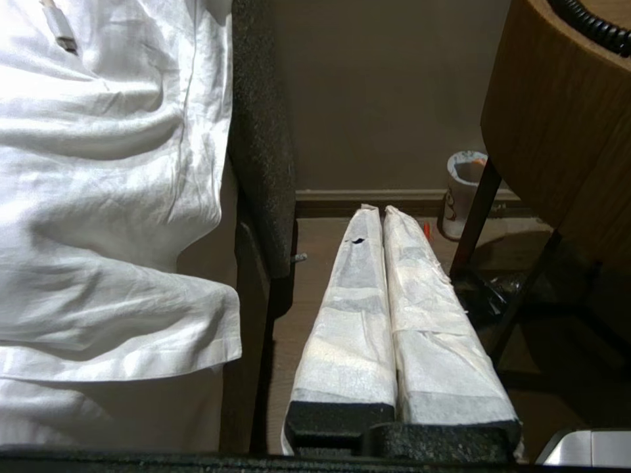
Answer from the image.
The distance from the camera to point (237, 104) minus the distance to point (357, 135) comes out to -39.0 centimetres.
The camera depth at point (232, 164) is 54.4 centimetres.
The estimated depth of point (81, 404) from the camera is 23.5 centimetres.
